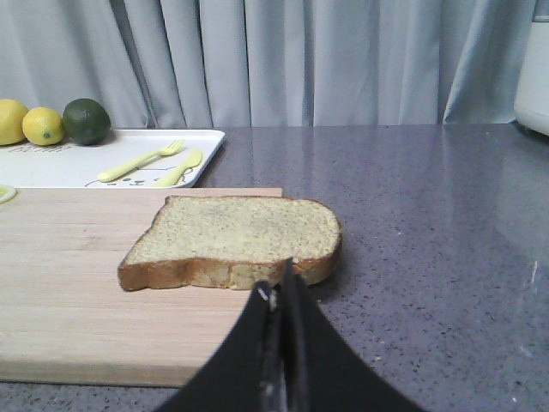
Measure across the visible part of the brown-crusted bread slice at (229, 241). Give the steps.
Physical size ≈ 14.0 cm
Opposite edges: (136, 243), (341, 240)
Size in pixels = √((341 − 136)² + (243 − 240)²) = 205 px
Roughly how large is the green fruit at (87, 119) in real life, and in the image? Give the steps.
Physical size ≈ 6.4 cm
Opposite edges: (69, 136), (102, 107)
Size in pixels = √((102 − 69)² + (136 − 107)²) = 44 px
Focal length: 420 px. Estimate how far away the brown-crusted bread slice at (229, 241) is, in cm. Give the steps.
Depth = focal length × physical size / size in pixels = 420 × 14.0 / 205 = 28.7 cm
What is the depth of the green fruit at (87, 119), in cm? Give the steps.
Depth = focal length × physical size / size in pixels = 420 × 6.4 / 44 = 61.1 cm
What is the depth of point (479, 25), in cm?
65.8
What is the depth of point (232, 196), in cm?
36.2
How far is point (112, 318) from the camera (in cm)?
24.2
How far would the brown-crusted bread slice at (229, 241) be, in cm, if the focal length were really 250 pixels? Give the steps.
Depth = focal length × physical size / size in pixels = 250 × 14.0 / 205 = 17.1 cm
